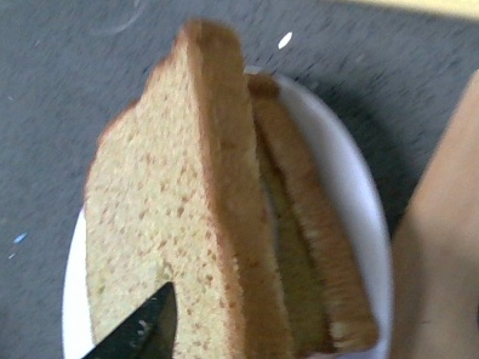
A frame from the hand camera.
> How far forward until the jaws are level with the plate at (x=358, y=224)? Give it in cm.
5.3 centimeters
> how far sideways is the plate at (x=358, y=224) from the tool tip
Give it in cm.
right: 1.7 centimeters
